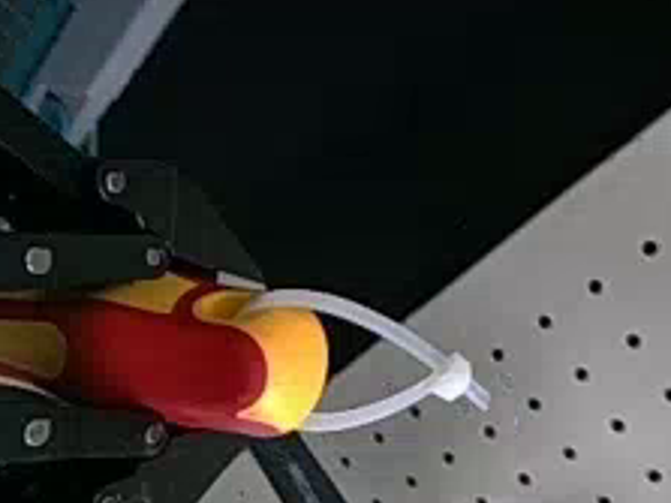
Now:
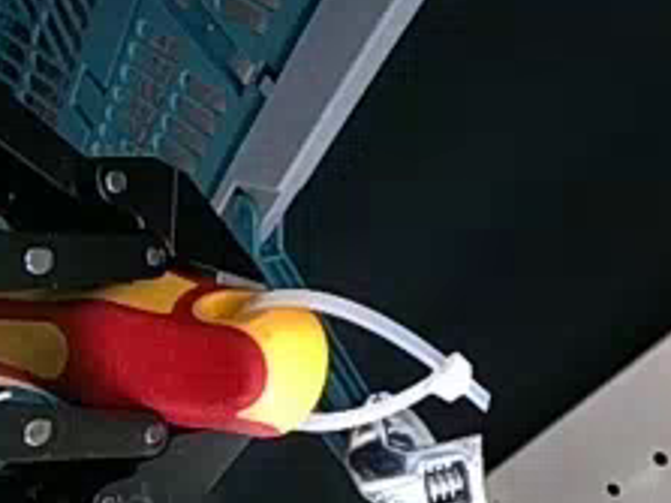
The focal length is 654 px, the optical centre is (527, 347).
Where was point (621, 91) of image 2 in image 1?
[436, 55]
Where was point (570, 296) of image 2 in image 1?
[388, 238]
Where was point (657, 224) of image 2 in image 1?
[463, 177]
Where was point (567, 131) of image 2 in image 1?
[389, 85]
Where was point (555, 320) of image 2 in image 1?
[374, 259]
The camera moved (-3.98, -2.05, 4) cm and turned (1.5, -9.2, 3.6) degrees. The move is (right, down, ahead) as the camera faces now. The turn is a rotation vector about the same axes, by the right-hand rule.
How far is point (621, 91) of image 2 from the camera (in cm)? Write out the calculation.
In image 1: (436, 55)
Lens distortion: small
With the camera's turn undone = (436, 55) rotated by (-1.5, 9.2, -3.6) degrees = (525, 81)
Parallax in x = 525 - 621 = -96 px
Pixels from centre = 525 - 527 = -2 px
Depth = (focal length * move right - pixels from centre * move ahead) / parallax = (654 * (-3.98) - (-2) * 4) / (-96) = (-2602.92 - (-8)) / (-96) = -2594.92 / (-96) = 27.0 cm
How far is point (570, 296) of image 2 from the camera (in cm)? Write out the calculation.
In image 1: (388, 238)
Lens distortion: small
With the camera's turn undone = (388, 238) rotated by (-1.5, 9.2, -3.6) degrees = (489, 263)
Parallax in x = 489 - 570 = -81 px
Pixels from centre = 489 - 527 = -38 px
Depth = (focal length * move right - pixels from centre * move ahead) / parallax = (654 * (-3.98) - (-38) * 4) / (-81) = (-2602.92 - (-152)) / (-81) = -2450.92 / (-81) = 30.3 cm
